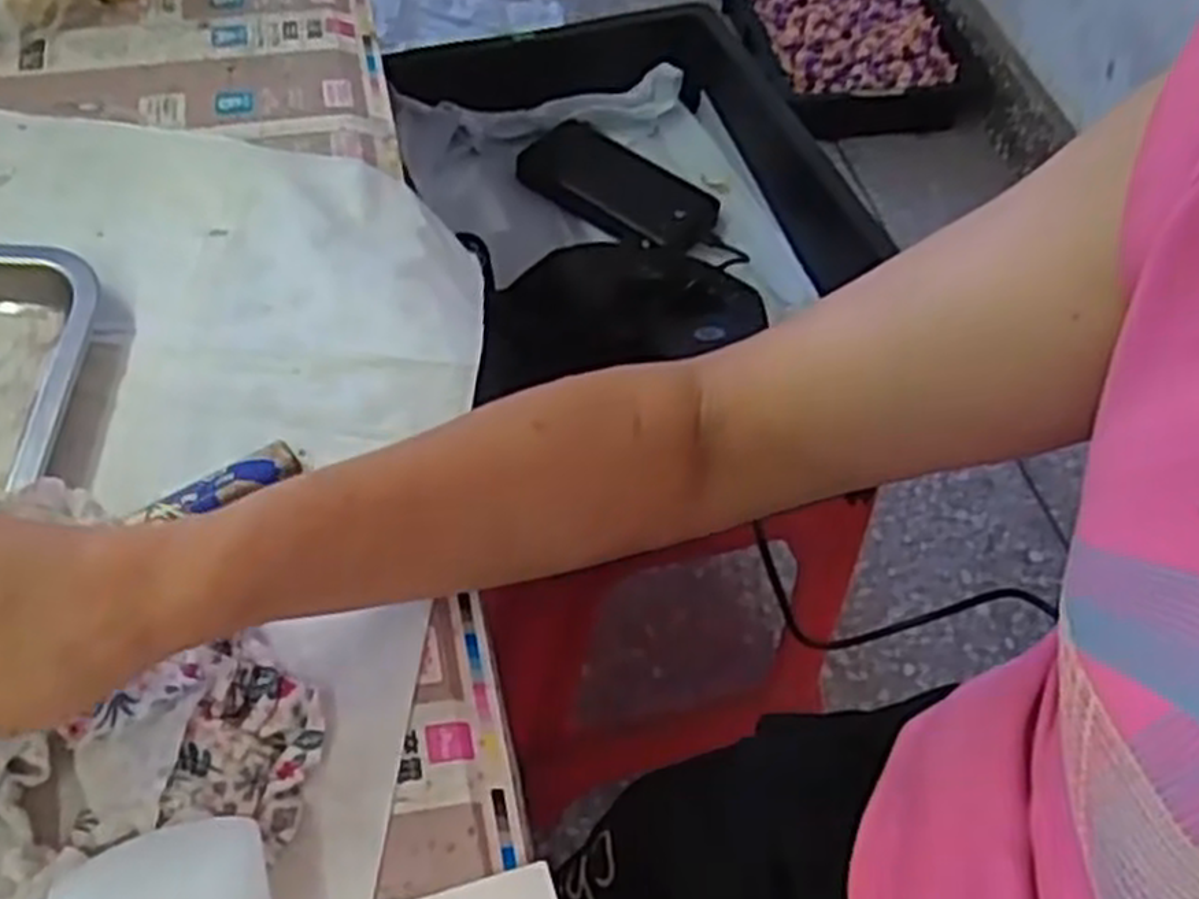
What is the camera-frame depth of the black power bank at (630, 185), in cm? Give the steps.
Edges: (533, 141), (706, 241)
Real size parallel to the image plane ≈ 15.8 cm
Size in the image = √((706 − 533)² + (241 − 141)²) = 200 px
Focal length ≈ 1100 px
Distance = focal length × real size / size in the image = 1100 × 15.8 / 200 = 86.9 cm
